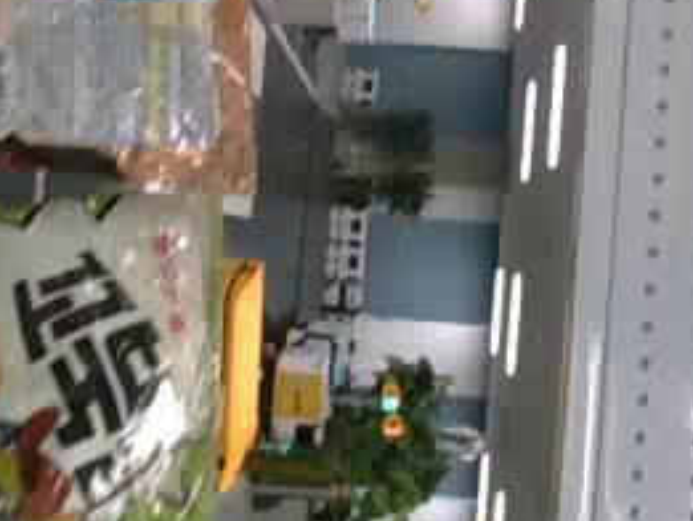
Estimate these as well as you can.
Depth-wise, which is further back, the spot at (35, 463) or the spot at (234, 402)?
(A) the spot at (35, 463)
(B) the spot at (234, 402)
B
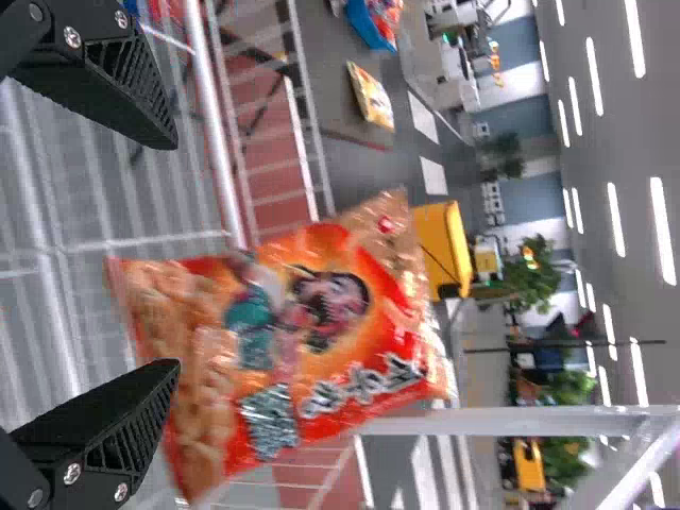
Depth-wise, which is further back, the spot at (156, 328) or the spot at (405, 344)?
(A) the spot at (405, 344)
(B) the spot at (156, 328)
A
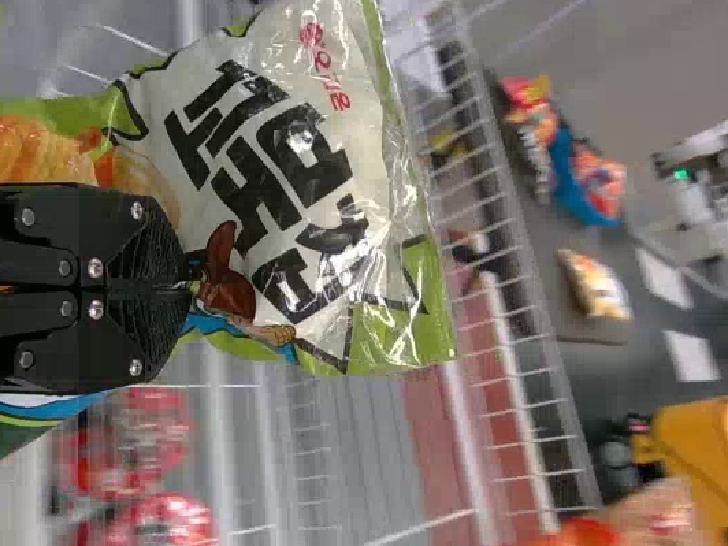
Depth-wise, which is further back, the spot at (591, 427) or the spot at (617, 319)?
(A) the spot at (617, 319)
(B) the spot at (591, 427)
B
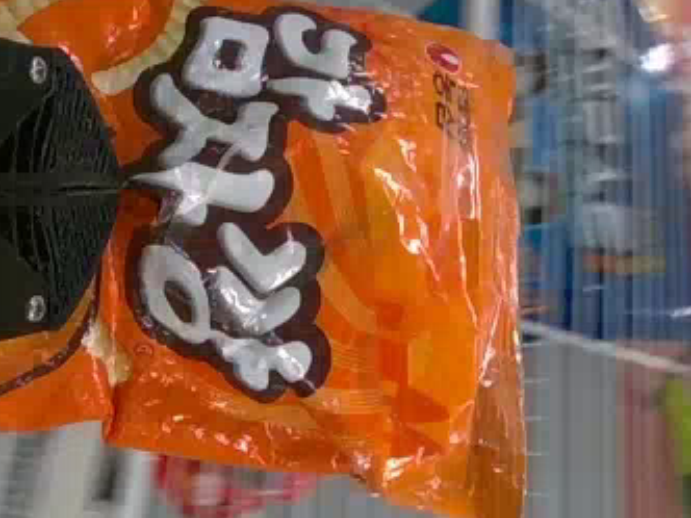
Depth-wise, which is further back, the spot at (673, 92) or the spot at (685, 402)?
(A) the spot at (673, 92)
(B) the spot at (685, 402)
A
